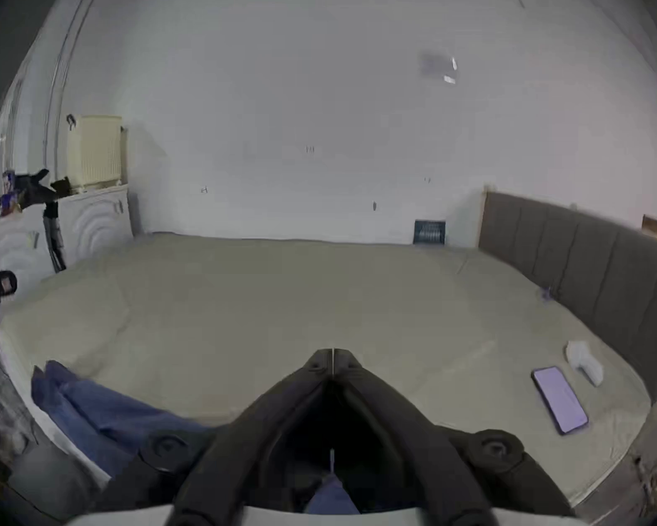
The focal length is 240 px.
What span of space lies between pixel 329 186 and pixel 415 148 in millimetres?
482

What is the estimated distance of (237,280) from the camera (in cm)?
73.0

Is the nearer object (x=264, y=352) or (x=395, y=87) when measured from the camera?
(x=264, y=352)

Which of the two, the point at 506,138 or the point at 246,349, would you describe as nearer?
the point at 246,349

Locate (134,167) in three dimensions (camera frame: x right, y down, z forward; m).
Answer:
(-1.377, -0.643, 1.204)

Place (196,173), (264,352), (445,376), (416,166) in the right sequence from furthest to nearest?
(196,173)
(416,166)
(264,352)
(445,376)

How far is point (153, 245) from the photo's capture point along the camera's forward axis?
3.408 ft

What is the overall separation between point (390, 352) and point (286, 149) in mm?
1064

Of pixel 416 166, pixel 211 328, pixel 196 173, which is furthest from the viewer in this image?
pixel 196 173

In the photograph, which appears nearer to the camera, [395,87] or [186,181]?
[395,87]

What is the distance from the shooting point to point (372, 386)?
79 millimetres

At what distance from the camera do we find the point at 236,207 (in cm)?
123.9

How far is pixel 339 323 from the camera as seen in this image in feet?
1.779

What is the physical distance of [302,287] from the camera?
70.8cm

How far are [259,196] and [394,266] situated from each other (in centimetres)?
79.2

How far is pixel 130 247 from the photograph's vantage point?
3.234 feet

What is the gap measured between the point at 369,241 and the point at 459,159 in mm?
659

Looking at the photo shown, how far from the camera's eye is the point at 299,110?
3.373 ft

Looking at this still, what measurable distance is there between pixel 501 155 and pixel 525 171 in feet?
0.665

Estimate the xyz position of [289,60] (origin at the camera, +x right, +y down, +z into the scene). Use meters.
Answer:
(-0.214, -1.046, 0.923)

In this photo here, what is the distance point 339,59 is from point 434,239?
1.084 metres

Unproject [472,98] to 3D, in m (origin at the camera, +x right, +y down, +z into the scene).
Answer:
(0.760, -0.858, 0.893)

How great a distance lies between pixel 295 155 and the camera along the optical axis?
1115mm
